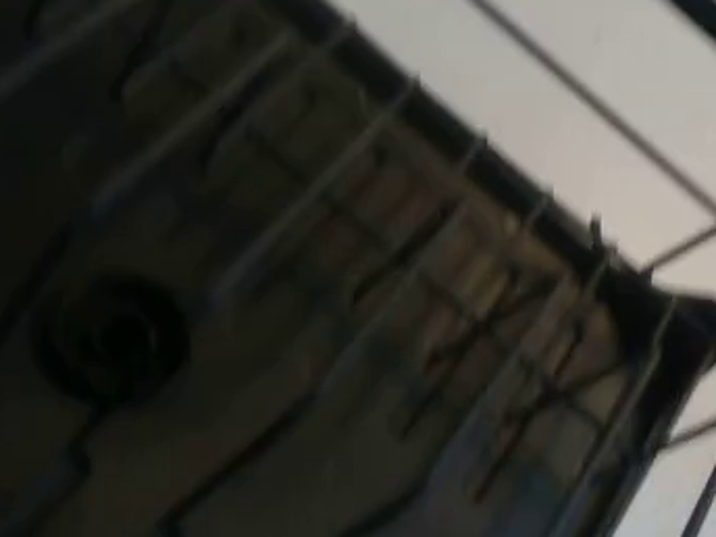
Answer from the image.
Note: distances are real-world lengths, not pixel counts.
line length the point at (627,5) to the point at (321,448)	25.8 cm
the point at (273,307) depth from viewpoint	37.4 cm
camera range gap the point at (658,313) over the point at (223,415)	7.7 cm
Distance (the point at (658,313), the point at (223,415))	16.1 cm
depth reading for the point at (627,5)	52.0 cm
